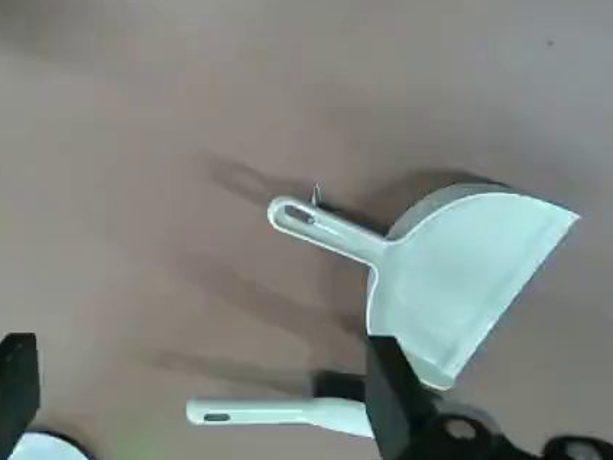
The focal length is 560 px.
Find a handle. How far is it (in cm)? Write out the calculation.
Position in the image: (317, 226)
Edges: (270, 207), (381, 251)
Span in pixels = √((381 - 270)² + (251 - 207)²) = 119 px
Actual span ≈ 11.8 cm
Distance from the camera = focal length × actual span / span in pixels = 560 × 11.8 / 119 = 55.5 cm
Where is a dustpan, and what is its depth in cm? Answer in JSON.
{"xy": [459, 255], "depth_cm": 56.7}
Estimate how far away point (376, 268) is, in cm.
55.5
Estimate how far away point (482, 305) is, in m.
0.581
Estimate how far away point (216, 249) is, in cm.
60.2
